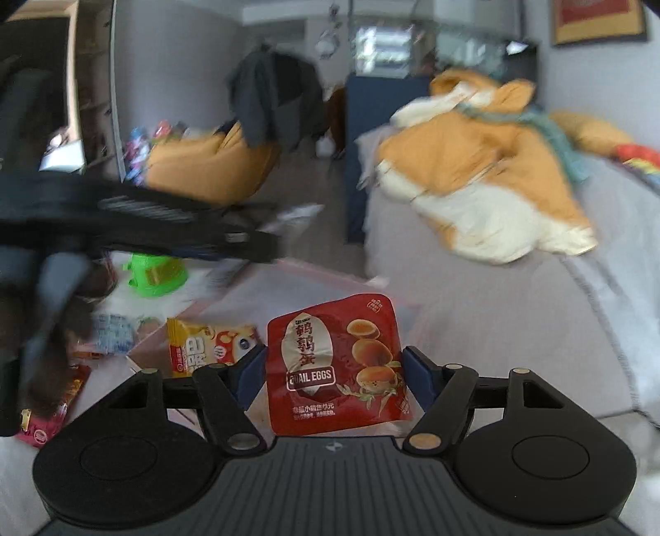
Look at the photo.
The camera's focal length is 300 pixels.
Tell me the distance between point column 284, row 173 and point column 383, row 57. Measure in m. 2.44 metres
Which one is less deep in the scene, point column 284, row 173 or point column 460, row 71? point column 460, row 71
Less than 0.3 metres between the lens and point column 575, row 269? no
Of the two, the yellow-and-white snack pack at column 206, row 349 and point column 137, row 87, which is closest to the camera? the yellow-and-white snack pack at column 206, row 349
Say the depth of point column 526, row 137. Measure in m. 0.72 metres
